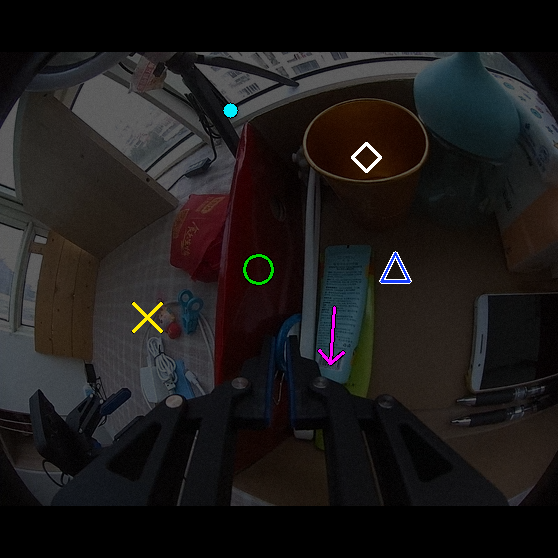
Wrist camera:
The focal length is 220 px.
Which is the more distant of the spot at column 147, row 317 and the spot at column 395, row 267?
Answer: The spot at column 147, row 317
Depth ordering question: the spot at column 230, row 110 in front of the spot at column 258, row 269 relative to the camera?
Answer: No
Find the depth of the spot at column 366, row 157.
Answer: 13.7 cm
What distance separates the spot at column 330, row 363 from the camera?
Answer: 12.7 cm
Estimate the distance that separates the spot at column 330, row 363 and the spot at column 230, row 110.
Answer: 38.7 cm
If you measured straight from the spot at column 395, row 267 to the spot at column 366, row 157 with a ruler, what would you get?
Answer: 8.9 cm
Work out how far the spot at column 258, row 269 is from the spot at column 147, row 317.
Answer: 28.5 cm
